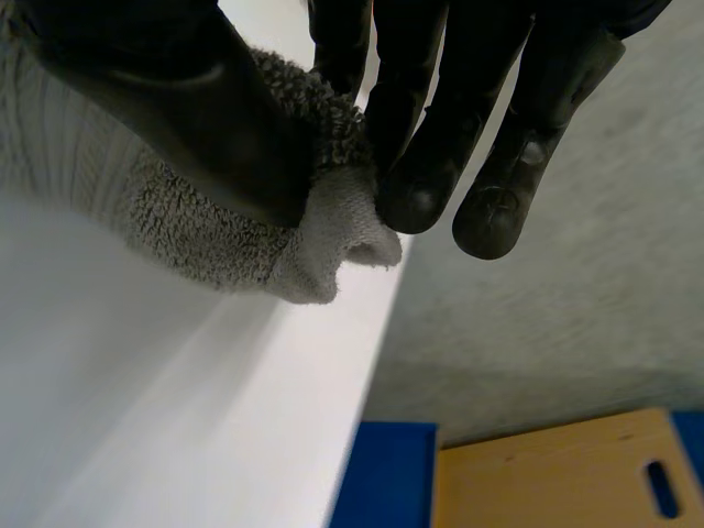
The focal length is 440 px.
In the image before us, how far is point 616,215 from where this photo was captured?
0.61 m

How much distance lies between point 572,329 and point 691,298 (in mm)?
174

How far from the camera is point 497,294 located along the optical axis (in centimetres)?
75.0

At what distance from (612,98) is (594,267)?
256mm

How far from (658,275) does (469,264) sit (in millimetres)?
277

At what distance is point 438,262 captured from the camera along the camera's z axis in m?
0.74

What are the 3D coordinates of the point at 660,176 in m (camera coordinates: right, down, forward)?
(0.416, -0.112, 0.571)

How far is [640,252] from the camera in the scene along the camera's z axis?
2.082 ft

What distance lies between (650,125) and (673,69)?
0.07m

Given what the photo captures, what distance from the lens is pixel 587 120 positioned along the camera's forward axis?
0.56 m

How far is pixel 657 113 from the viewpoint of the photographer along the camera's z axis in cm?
53.4

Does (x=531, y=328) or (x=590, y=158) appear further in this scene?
(x=531, y=328)

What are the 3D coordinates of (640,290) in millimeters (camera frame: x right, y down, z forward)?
(456, 48, 669)

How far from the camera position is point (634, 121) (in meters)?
0.55

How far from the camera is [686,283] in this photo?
64.0 cm

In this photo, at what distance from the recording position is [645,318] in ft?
2.27

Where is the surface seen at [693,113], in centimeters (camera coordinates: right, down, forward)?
(42.1, -17.9, 52.3)

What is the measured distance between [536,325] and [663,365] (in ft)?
0.73

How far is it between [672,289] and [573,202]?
213mm

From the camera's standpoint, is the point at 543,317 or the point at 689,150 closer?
the point at 689,150
